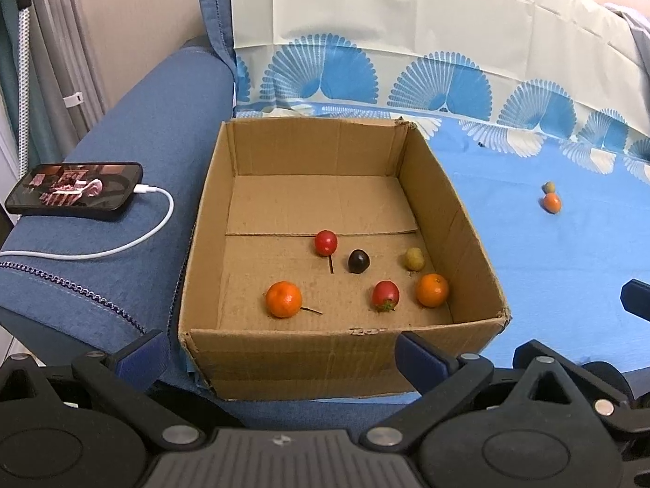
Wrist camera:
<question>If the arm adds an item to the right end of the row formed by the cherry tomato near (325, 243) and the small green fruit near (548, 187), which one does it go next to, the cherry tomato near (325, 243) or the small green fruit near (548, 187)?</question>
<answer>the small green fruit</answer>
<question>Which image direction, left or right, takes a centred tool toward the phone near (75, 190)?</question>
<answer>left</answer>
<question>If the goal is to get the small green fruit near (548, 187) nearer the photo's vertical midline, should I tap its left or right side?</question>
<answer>right</answer>
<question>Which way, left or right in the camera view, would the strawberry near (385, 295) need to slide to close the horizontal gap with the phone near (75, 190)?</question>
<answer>left</answer>
